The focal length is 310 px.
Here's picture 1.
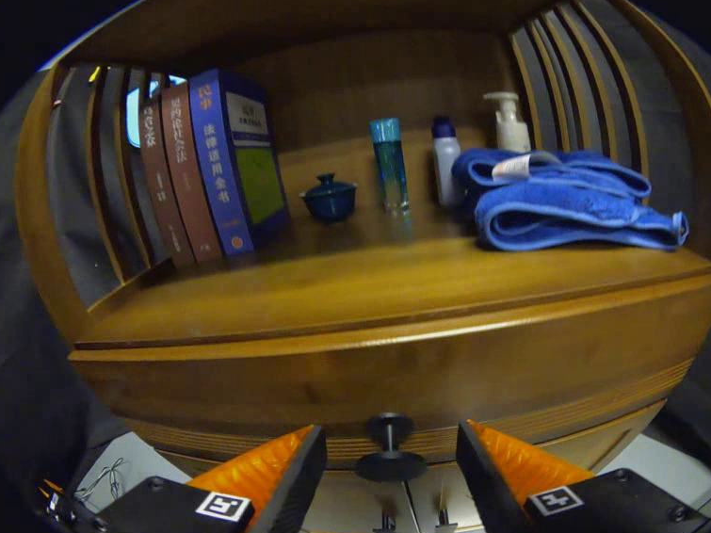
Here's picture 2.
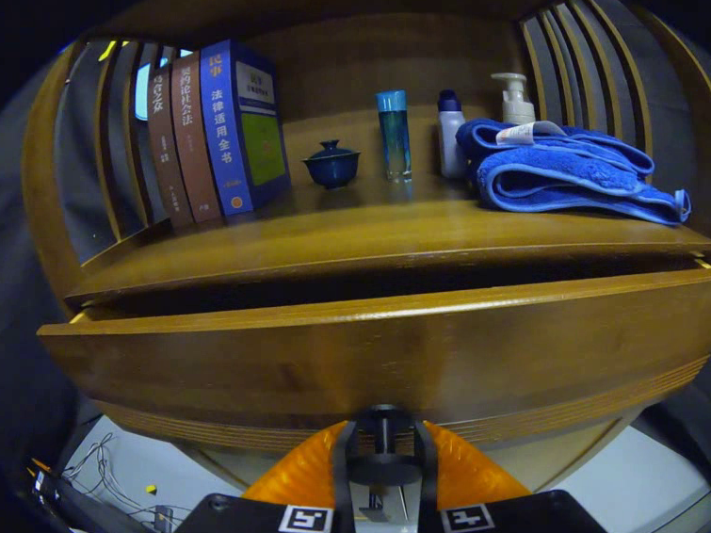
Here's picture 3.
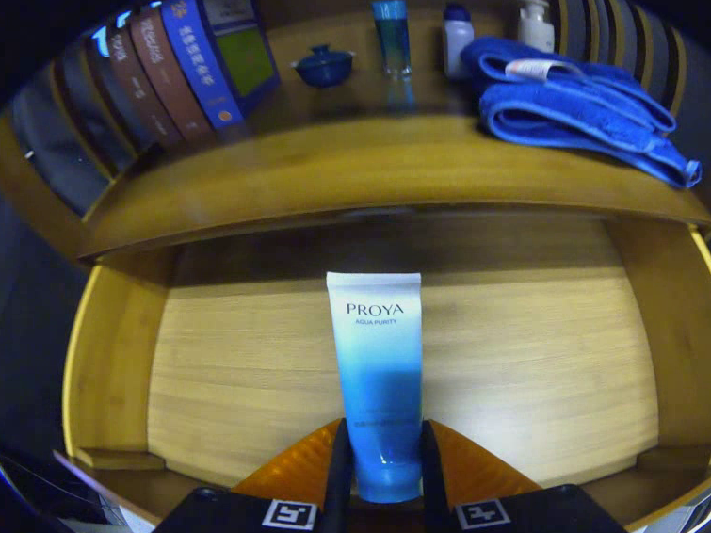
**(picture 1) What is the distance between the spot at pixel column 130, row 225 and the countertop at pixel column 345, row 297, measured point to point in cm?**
29.2

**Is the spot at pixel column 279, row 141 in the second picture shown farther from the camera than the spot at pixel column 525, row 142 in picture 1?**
yes

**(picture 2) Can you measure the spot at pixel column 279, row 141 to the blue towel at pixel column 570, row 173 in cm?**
40.2

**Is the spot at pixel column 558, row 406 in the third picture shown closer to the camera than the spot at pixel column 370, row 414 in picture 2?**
no

